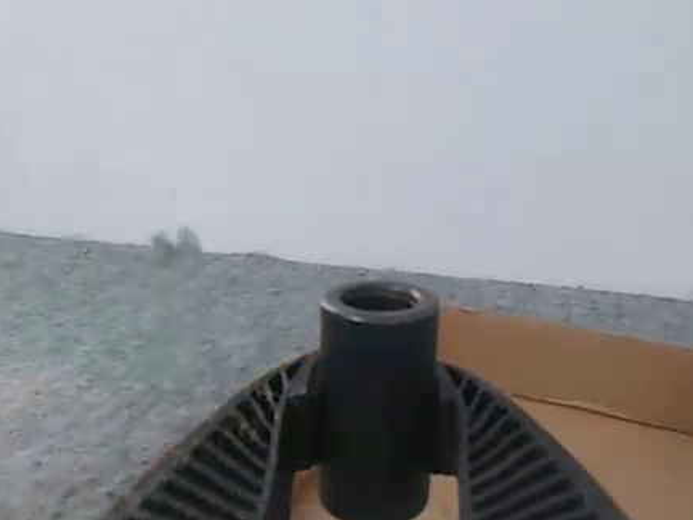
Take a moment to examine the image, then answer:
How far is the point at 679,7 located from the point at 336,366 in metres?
0.317

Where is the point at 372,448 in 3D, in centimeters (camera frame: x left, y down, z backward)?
(-0.4, 3.0, -11.7)

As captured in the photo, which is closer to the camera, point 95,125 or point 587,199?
point 587,199

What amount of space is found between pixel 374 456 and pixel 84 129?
48.9 centimetres

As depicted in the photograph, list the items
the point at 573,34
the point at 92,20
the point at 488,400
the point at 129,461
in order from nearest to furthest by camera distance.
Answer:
1. the point at 488,400
2. the point at 129,461
3. the point at 573,34
4. the point at 92,20

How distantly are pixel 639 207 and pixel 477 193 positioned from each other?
94mm

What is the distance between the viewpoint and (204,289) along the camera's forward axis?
1.565ft

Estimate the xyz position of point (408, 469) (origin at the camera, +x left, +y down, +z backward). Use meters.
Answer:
(-0.010, 0.034, -0.119)

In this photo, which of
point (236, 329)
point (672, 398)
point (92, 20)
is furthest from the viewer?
point (92, 20)

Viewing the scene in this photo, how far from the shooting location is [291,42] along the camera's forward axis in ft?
1.464

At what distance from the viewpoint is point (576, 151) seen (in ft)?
1.289

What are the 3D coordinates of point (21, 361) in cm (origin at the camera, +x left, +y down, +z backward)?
(17.2, 5.4, -41.1)

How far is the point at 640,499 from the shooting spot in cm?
25.6

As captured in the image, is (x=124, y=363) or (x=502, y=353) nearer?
(x=502, y=353)

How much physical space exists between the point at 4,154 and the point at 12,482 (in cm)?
35.4

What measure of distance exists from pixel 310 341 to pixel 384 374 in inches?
11.20

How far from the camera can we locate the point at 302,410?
11.7cm

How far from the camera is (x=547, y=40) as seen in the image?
0.377 metres

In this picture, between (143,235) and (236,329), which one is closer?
(236,329)

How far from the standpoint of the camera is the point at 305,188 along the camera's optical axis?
48.3cm

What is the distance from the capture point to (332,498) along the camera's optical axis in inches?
4.86

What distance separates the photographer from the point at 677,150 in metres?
0.369

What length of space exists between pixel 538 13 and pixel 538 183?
0.095 m
